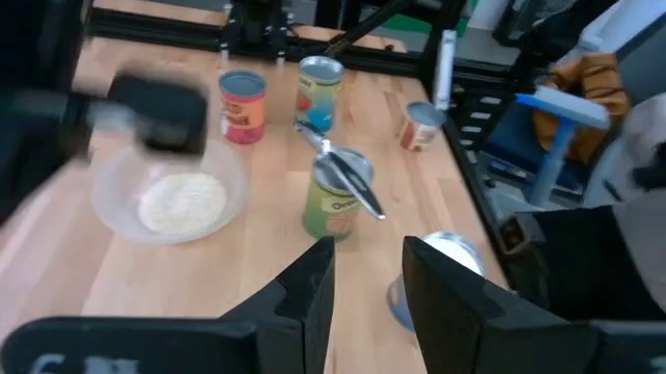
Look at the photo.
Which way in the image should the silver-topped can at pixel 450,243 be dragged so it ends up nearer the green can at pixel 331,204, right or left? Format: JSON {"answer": "left"}
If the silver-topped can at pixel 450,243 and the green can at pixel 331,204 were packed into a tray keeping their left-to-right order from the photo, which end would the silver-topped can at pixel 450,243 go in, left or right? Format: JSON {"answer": "right"}
